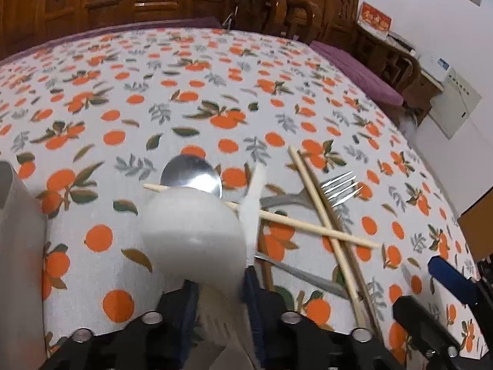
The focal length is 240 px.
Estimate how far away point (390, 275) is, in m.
0.168
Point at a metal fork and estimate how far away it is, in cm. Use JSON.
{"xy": [339, 186], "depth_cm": 21.1}
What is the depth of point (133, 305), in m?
0.129
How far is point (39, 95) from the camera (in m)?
0.226
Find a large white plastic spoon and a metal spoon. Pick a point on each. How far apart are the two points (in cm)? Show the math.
Large white plastic spoon: at (194, 234), depth ≈ 11.2 cm
Metal spoon: at (192, 176), depth ≈ 15.3 cm
Offset in the image plane ≈ 3.5 cm
Depth offset = 15.3 - 11.2 = 4.1 cm
Total distance = √(offset in the image plane² + depth offset²) = √(3.5² + 4.1²) = 5.4 cm
